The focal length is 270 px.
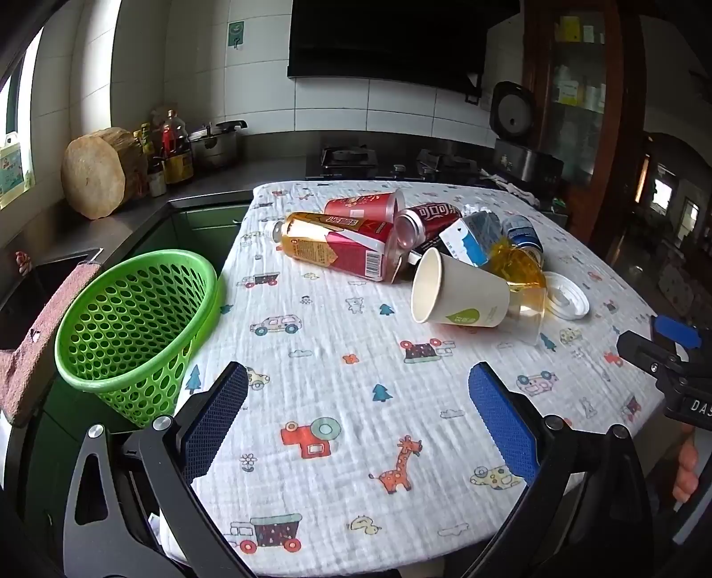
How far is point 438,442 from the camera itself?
0.18 metres

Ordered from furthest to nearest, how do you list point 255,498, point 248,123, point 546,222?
point 248,123 > point 546,222 > point 255,498

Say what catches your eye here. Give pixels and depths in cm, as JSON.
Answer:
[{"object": "table", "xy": [338, 374], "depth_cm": 23.2}]

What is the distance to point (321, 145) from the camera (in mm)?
1117

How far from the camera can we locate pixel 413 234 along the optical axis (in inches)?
14.65

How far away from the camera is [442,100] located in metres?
1.06

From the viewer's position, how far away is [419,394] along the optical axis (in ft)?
0.71

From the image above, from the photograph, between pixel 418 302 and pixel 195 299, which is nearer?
pixel 418 302

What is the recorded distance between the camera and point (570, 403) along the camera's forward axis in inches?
7.71

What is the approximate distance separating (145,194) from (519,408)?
1067 millimetres

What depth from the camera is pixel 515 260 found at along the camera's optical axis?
0.30 m

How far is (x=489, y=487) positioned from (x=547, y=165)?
3.749ft

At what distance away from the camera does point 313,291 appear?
32.3 centimetres

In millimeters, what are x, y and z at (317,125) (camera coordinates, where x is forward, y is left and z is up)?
(1071, 185, 726)

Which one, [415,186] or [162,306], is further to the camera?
[415,186]

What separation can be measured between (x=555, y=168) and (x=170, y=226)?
1.43 meters

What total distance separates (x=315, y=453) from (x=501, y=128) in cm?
136.2

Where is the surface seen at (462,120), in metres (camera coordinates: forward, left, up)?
(1.129, -0.521, 0.840)
